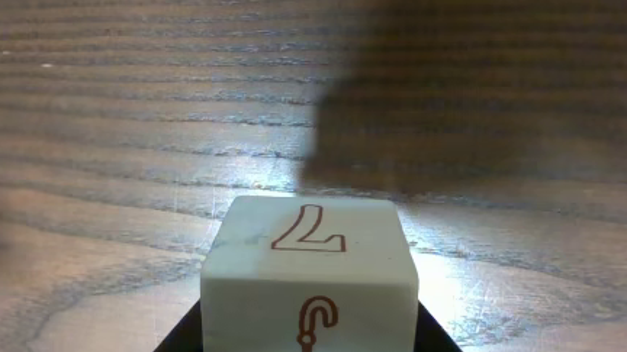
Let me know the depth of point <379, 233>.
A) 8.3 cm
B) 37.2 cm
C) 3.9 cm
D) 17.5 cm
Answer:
A
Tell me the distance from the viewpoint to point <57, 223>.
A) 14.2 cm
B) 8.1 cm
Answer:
A
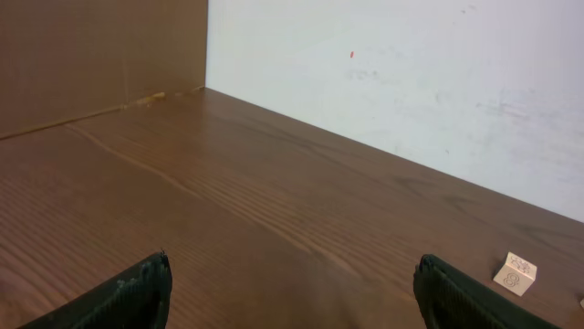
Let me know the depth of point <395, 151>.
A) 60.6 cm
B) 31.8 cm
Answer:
A
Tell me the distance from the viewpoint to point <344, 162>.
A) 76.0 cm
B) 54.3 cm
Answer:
B
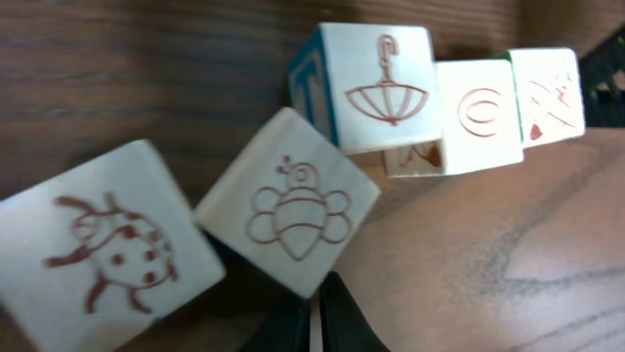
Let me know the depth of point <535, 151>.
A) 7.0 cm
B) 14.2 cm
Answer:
B
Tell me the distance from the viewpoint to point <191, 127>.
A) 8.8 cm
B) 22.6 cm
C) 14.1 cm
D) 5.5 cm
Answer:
A
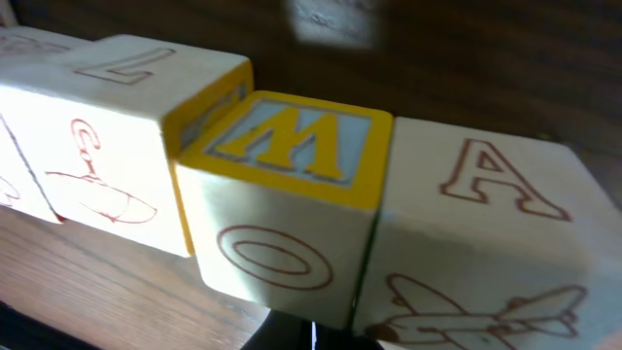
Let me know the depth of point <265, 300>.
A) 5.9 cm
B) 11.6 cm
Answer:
A
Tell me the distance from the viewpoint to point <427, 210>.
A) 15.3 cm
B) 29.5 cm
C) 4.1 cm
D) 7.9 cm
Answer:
C
